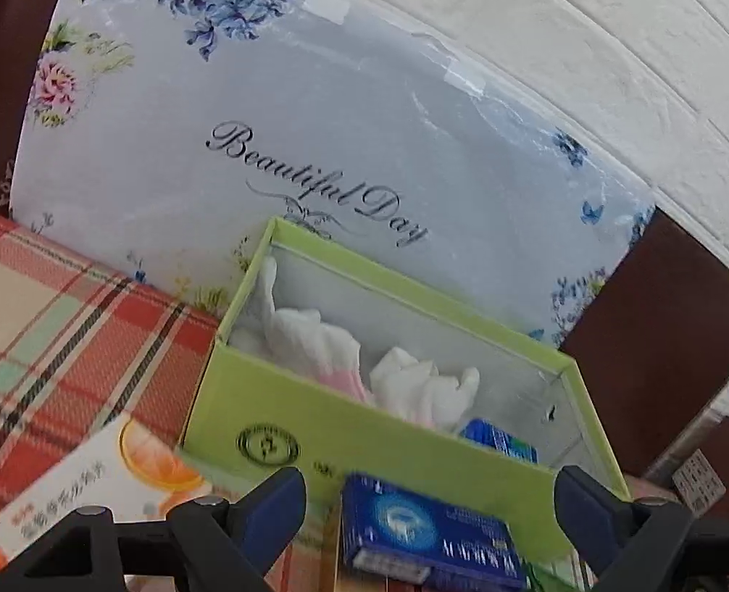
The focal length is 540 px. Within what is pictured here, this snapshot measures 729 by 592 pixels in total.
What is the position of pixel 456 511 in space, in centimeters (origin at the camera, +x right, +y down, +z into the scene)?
(5.3, 12.8, 29.9)

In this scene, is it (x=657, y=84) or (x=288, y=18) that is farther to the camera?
(x=657, y=84)

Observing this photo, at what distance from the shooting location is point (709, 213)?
0.40 meters

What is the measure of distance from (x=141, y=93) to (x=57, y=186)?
106 mm

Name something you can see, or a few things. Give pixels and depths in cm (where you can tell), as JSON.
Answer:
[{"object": "flat blue carton", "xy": [429, 542], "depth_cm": 26.4}, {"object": "orange-and-white carton", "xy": [90, 484], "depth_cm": 22.4}, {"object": "small blue pack", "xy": [502, 438]}, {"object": "green open box", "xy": [364, 433], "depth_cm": 27.5}]

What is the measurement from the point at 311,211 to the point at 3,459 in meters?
0.26

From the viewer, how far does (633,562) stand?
0.223ft

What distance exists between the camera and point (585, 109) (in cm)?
36.9

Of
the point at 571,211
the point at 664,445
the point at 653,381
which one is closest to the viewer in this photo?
the point at 571,211

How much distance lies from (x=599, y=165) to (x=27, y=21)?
1.479ft

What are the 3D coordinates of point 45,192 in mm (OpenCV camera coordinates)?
(-259, -87, 374)

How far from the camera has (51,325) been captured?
12.34 inches

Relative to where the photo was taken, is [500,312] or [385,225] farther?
[500,312]

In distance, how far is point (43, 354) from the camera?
292 mm

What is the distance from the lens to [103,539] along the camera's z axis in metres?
0.08

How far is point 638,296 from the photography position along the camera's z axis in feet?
1.37

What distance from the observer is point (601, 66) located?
35.2 centimetres

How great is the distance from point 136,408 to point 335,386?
0.402 ft
